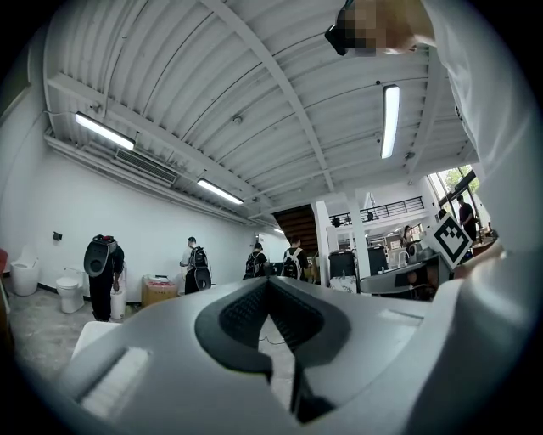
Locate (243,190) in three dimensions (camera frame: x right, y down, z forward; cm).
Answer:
(-59.9, -54.9, 291.9)

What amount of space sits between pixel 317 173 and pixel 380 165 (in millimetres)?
1605

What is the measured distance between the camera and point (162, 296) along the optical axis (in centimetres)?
159.5

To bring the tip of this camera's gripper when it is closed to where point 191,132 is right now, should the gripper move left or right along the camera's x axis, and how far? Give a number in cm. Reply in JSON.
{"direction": "left", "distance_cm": 119.1}

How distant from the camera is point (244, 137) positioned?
1.800 m

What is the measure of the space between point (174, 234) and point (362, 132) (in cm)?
448.0

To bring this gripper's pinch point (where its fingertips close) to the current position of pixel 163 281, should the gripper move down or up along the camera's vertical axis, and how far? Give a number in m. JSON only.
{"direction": "down", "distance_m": 1.304}

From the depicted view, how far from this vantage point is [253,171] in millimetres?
2599

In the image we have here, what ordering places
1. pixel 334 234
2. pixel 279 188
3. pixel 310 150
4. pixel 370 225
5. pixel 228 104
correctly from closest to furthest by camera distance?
pixel 228 104 < pixel 310 150 < pixel 279 188 < pixel 334 234 < pixel 370 225

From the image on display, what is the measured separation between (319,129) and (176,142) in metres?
2.232

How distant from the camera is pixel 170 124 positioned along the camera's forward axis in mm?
1386

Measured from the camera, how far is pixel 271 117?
151.0cm

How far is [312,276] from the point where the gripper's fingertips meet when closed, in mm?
3093

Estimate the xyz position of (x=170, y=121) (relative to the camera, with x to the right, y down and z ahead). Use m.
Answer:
(-1.449, -1.359, 1.345)

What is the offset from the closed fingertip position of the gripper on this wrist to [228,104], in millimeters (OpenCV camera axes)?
(-515, -1451, 1170)

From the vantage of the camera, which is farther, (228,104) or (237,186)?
(237,186)

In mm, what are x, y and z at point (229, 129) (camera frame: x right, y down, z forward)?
(-580, -1256, 1647)

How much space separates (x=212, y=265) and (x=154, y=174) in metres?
2.851

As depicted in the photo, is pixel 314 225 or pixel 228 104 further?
pixel 314 225

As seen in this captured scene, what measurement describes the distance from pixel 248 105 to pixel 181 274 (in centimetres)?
363.2

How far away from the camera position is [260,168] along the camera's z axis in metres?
2.544

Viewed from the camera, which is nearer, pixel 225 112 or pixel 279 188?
pixel 225 112

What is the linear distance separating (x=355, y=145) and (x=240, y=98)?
1998 millimetres

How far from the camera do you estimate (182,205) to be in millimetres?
3029

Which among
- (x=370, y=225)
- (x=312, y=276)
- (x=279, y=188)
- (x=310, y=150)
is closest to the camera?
(x=310, y=150)

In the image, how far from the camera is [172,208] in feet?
9.325

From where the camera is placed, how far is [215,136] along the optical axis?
173.3cm
